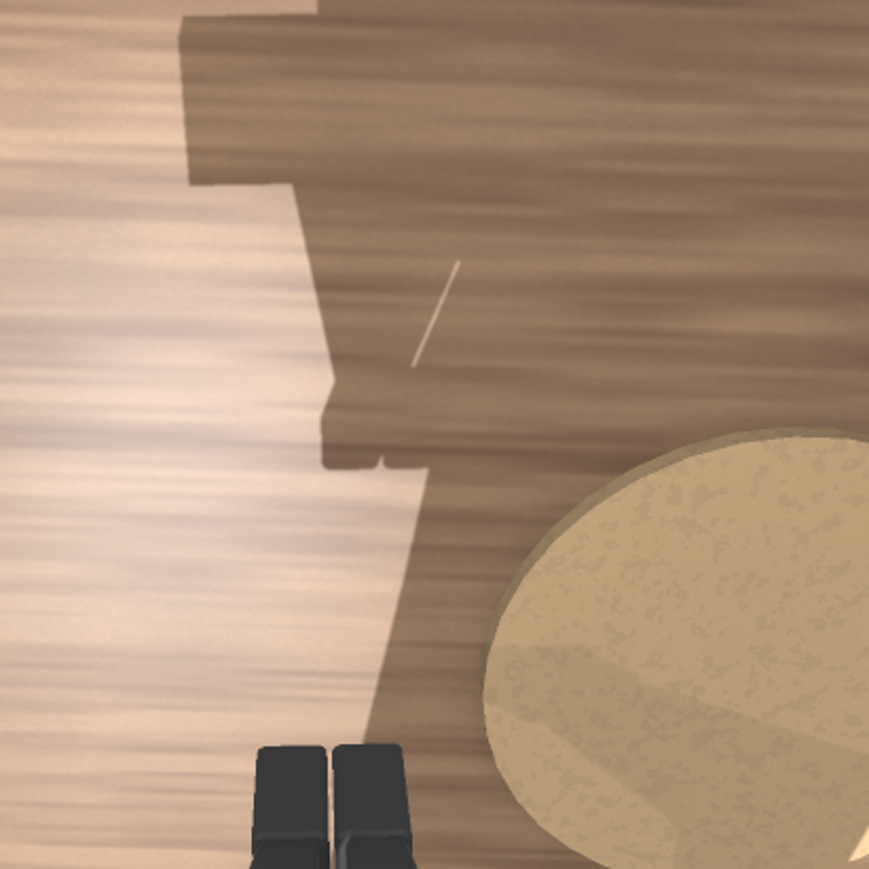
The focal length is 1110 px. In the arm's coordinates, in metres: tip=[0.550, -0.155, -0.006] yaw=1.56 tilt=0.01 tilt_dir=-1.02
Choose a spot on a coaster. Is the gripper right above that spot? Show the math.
Coaster: pixel (749, 658)
Going straight down, the gripper lands at: (327, 565)
Error right in the picture ≈ 0.076 m
Error up in the picture ≈ -0.019 m
Picture right, in the arm's axes = (cos(yaw), sin(yaw)) = (cos(1.56), sin(1.56)) = (0.011, 1.000)
Picture up, in the arm's axes = (-sin(yaw), cos(yaw)) = (-1.000, 0.011)
Move = error right * picture right + error up * picture up = 0.076 * (0.011, 1.000) + (-0.019) * (-1.000, 0.011) = (0.020, 0.076) m
Goal = tip + move = (0.550, -0.155) + (0.020, 0.076) = (0.570, -0.079) m
Length of the move = sqrt(0.020^2 + 0.076^2) = 0.079 m
Lined up (within 0.02 m)? 0.079 >= 0.02, so no
